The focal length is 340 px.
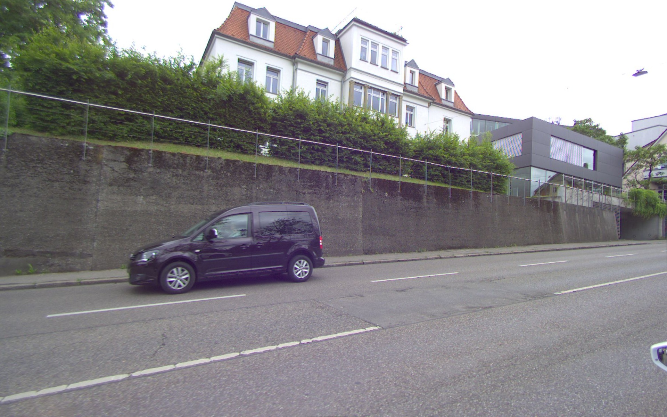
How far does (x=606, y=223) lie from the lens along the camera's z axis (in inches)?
980

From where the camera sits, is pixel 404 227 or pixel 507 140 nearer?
pixel 404 227

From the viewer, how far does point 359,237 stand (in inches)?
532

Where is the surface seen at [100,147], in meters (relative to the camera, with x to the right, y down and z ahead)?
(-6.56, -1.71, 9.51)

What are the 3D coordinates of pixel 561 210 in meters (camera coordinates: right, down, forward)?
(14.52, -0.05, 21.99)

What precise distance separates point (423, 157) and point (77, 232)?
16.3 meters

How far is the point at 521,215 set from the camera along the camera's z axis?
19.4 m

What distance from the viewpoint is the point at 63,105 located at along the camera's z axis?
12106 millimetres

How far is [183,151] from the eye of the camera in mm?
10560

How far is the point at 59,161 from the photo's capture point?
9.02 meters

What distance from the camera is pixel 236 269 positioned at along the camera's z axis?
742 centimetres

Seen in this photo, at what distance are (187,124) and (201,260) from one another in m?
8.15

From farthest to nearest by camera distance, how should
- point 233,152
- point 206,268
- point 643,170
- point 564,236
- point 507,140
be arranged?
point 643,170 → point 507,140 → point 564,236 → point 233,152 → point 206,268

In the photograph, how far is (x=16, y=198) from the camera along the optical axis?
335 inches

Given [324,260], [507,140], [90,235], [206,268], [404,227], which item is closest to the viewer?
[206,268]

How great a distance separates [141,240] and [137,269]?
1085 mm

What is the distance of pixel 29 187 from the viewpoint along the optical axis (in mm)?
8656

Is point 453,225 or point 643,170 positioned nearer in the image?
point 453,225

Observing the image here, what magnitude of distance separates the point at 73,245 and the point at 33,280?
66.2 inches

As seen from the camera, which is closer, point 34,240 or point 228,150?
point 34,240

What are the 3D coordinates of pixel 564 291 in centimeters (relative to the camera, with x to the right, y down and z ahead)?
(437, 148, 654)

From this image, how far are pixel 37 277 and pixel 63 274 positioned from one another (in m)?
0.45

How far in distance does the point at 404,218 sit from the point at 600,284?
319 inches
